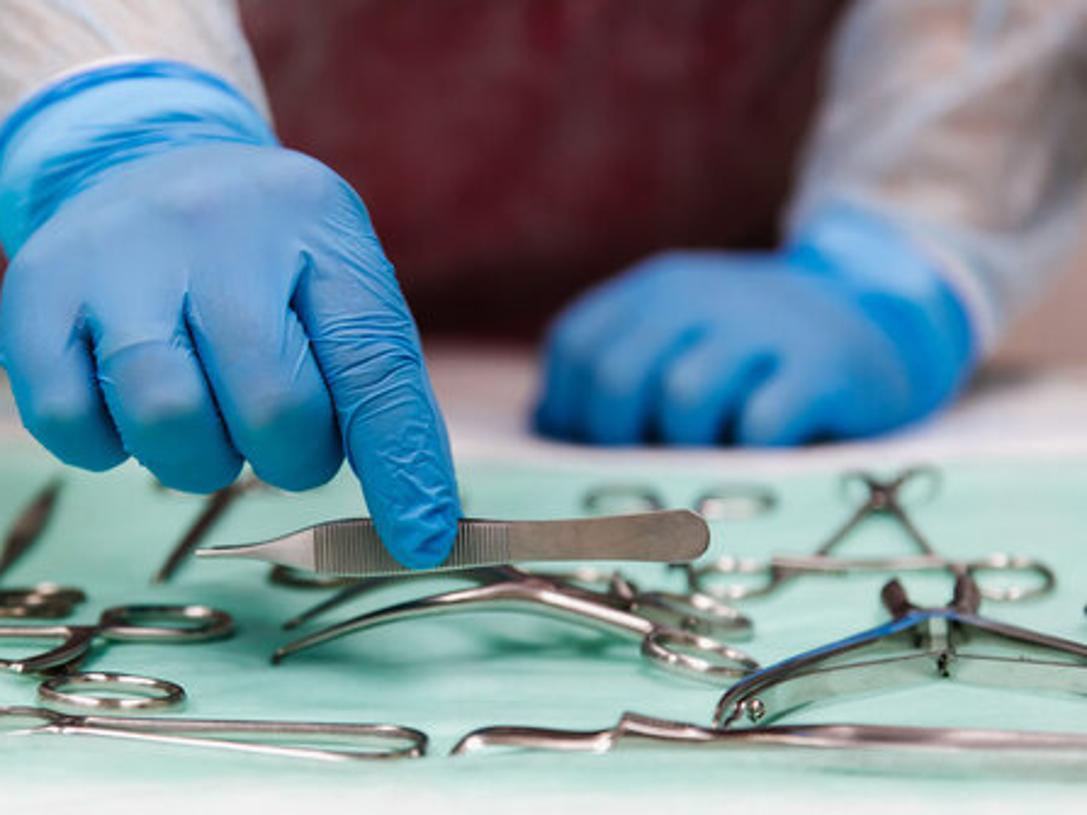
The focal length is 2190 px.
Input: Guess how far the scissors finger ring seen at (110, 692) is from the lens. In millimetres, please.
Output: 515 mm
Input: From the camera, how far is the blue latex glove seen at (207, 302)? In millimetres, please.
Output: 534 mm
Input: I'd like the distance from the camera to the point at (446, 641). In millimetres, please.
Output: 570 mm
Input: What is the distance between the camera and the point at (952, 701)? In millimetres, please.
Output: 508 mm
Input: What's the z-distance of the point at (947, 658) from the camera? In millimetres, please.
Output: 515 mm
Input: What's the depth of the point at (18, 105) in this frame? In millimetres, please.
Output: 637 mm
